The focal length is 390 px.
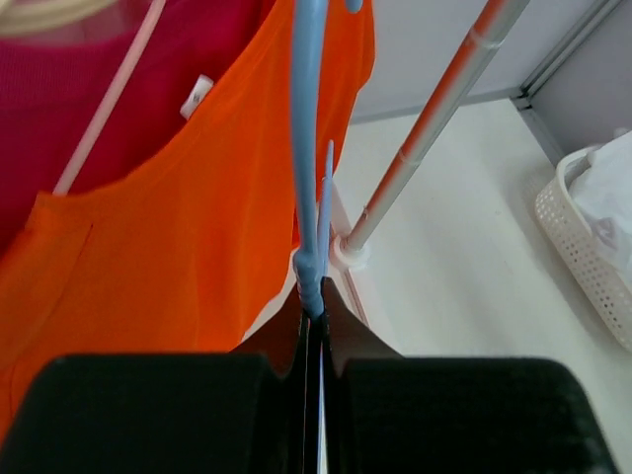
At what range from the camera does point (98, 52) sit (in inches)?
6.10

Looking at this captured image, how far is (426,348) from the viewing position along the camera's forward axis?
21.26 inches

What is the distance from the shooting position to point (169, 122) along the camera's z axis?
0.680 ft

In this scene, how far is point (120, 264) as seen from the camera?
19.7 cm

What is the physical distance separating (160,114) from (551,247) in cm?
66.8

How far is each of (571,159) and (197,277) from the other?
0.63m

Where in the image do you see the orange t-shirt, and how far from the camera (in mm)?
[177, 227], 228 mm

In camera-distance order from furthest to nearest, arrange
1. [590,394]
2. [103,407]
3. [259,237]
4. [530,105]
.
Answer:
[530,105], [590,394], [259,237], [103,407]

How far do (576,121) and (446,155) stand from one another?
12.50 inches

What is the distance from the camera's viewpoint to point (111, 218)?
17.5 cm

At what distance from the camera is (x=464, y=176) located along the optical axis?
0.69m

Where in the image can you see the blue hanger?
(307, 149)

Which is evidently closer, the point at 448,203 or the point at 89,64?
the point at 89,64

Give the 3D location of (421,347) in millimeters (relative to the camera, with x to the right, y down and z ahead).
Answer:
(143, 150, 540)

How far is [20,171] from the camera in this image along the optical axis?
148mm

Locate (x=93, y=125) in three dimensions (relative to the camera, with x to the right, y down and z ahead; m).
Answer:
(-0.095, -0.048, 0.160)

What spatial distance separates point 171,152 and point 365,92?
1.698 ft

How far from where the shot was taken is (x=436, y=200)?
65.0 centimetres

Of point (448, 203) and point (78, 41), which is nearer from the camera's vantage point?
point (78, 41)
